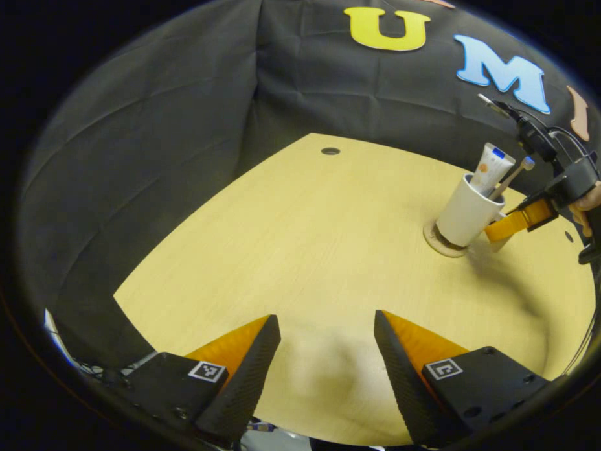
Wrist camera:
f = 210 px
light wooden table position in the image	<300, 253>
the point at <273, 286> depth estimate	29 cm
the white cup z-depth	25 cm
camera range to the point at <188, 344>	21 cm
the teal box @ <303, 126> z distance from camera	no teal box in this image
